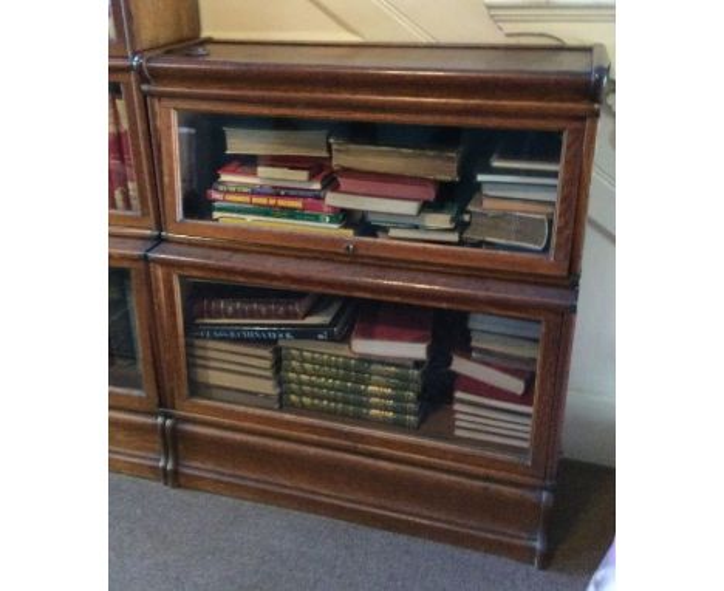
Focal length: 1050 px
Distance (the green book at pixel (355, 364), the oak bookcase at pixel (356, 268)): 23 centimetres.
the green book at pixel (355, 364) camera range: 202 centimetres.
the red book at pixel (274, 201) to the hardcover book at pixel (350, 410) straight line: 43 centimetres.
the point at (372, 174) → the book at pixel (276, 330) length: 38 centimetres.
range the point at (201, 147) to the point at (415, 262): 45 centimetres.
the hardcover book at pixel (350, 410) camera range: 204 centimetres.
